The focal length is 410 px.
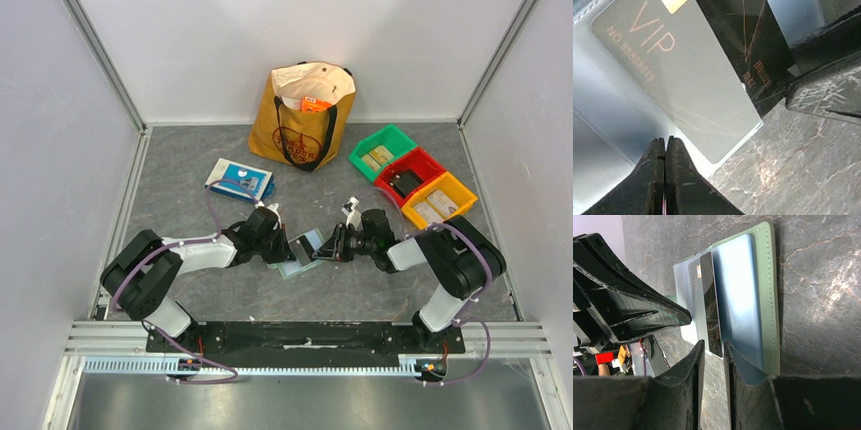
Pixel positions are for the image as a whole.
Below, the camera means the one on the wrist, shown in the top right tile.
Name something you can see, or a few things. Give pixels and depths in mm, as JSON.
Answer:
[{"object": "black credit card", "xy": [732, 2], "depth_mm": 141}]

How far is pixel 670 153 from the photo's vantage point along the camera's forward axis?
5.00 inches

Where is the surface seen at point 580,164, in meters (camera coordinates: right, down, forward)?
(-0.045, 0.019, 0.133)

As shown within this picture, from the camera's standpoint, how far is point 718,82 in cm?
15.2

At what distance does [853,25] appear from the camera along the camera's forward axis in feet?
0.551

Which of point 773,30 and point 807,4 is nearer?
point 773,30

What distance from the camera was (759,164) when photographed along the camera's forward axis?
0.214 metres

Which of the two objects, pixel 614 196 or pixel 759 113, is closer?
pixel 614 196

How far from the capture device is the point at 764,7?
15.1 centimetres

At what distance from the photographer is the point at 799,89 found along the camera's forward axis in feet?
0.515

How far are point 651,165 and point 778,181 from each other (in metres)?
0.132

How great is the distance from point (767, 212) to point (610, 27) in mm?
155

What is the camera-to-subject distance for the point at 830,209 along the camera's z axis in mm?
289

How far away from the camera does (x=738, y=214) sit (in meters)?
0.083

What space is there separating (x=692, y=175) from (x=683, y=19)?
53 millimetres

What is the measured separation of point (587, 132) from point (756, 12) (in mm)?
73

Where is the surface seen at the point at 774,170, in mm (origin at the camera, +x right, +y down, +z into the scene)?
(30, 34, 225)

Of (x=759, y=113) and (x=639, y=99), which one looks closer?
(x=639, y=99)
